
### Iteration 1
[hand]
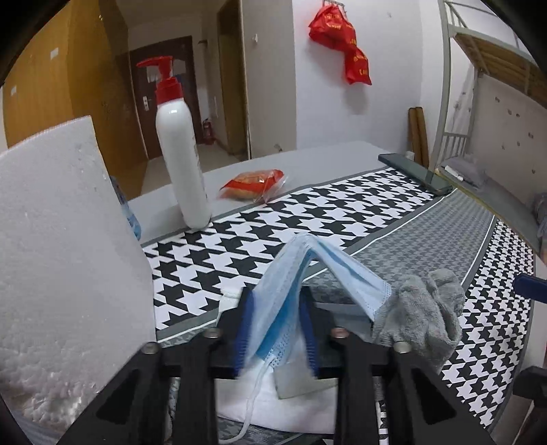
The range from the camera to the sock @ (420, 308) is 8 centimeters.

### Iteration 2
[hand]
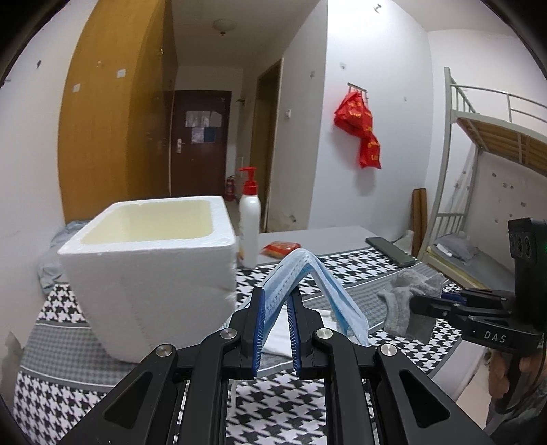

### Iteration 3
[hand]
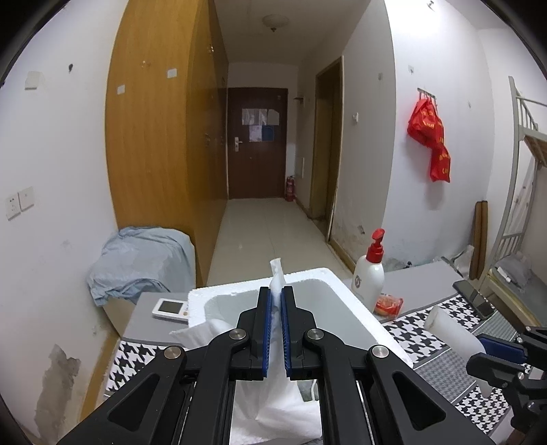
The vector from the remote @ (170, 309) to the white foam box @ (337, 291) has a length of 33 centimeters.

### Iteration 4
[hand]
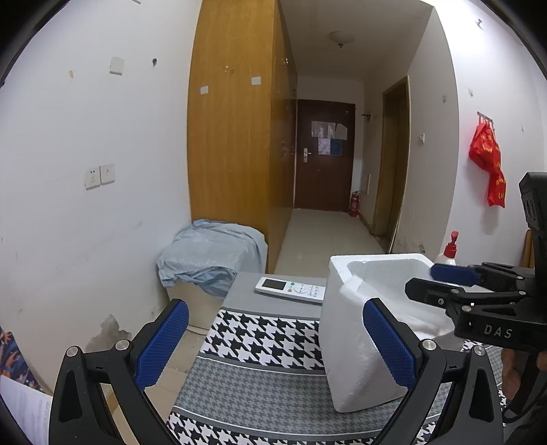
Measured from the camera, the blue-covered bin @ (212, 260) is 106 centimeters away.
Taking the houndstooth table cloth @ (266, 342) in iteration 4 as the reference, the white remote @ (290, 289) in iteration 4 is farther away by 12 centimeters.
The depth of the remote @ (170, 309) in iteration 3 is 37 centimeters.
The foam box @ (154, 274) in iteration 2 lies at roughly 15 centimeters from the camera.
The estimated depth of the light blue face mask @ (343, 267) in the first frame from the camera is 12 centimeters.
